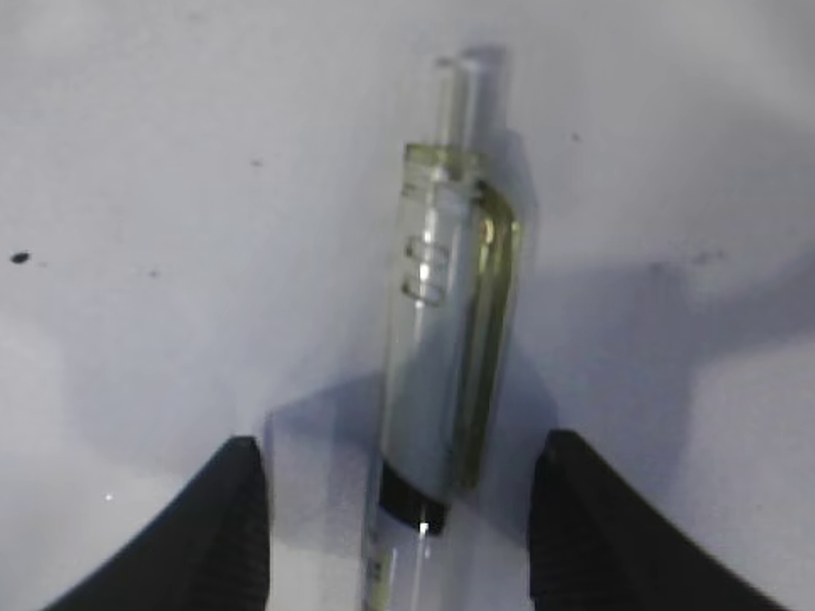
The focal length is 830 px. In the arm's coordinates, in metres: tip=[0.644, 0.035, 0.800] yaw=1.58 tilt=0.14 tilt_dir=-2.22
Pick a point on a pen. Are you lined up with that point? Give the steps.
Pen: at (432, 419)
Going straight down, the gripper lands at: (393, 456)
Gap right in the picture: about 0.006 m
Gap up in the picture: about 0.011 m
Picture right, in the arm's axes = (cos(yaw), sin(yaw)) = (cos(1.58), sin(1.58)) = (-0.009, 1.000)
Picture up, in the arm's axes = (-sin(yaw), cos(yaw)) = (-1.000, -0.009)
Move = gap right * picture right + gap up * picture up = 0.006 * (-0.009, 1.000) + 0.011 * (-1.000, -0.009) = (-0.011, 0.006) m
Target = tip + move = (0.644, 0.035) + (-0.011, 0.006) = (0.633, 0.041) m
Distance to move = sqrt((-0.011)^2 + 0.006^2) = 0.013 m
Lined up (within 0.02 m)? 0.013 < 0.02, so yes
